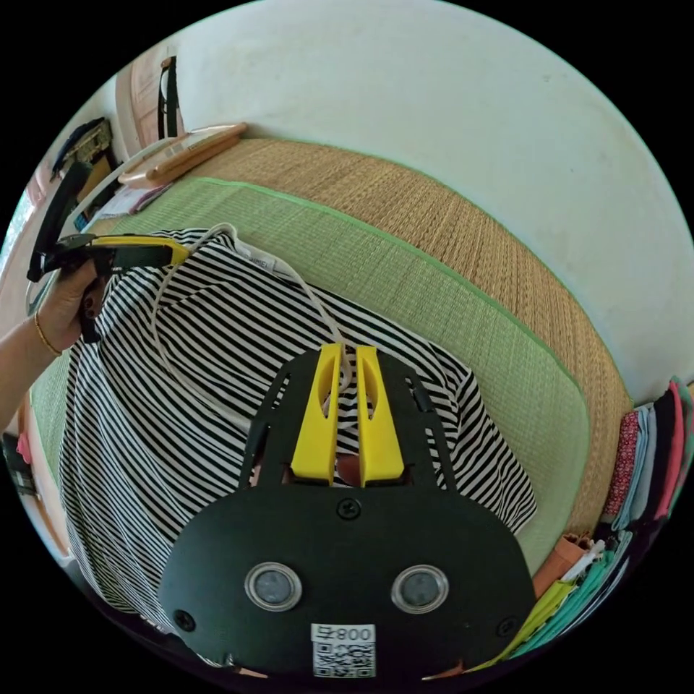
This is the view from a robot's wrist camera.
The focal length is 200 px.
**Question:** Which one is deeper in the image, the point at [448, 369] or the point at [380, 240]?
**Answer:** the point at [380, 240]

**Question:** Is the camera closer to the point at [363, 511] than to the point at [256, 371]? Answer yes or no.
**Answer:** yes

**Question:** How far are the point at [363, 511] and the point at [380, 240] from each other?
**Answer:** 330 mm

